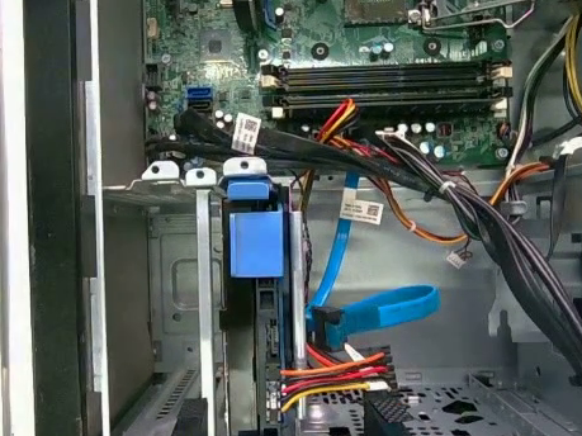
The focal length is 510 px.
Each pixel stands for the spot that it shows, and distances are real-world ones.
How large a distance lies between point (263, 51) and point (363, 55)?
0.07m

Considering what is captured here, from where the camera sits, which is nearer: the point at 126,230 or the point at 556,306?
the point at 556,306

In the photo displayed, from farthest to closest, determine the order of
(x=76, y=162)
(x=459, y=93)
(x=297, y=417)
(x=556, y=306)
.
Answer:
(x=459, y=93) > (x=556, y=306) > (x=297, y=417) > (x=76, y=162)

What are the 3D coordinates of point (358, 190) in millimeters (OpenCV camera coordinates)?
(39, -16, 304)

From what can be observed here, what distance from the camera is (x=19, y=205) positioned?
0.35 m

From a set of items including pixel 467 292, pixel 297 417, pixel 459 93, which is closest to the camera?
pixel 297 417

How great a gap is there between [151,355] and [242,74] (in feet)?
0.67

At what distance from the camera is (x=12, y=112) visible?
1.172 feet

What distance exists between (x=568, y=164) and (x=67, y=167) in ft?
0.81

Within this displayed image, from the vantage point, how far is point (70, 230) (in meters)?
0.18

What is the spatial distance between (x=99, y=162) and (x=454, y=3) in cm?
26.9

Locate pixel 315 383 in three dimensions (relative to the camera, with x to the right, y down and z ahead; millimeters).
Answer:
(10, 67, 202)

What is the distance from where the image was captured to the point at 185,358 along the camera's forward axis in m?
0.35

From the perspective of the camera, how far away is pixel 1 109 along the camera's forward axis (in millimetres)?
358

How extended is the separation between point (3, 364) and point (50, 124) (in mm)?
253

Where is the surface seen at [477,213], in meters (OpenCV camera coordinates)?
(0.100, -0.002, 0.278)

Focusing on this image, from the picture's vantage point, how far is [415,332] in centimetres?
35.9

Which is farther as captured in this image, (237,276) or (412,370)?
(412,370)

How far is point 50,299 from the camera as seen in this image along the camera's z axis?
0.599 ft

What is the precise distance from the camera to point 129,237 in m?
0.30

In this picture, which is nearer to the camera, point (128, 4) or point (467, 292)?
point (128, 4)

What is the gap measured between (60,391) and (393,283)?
239mm

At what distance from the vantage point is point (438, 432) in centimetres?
27.4
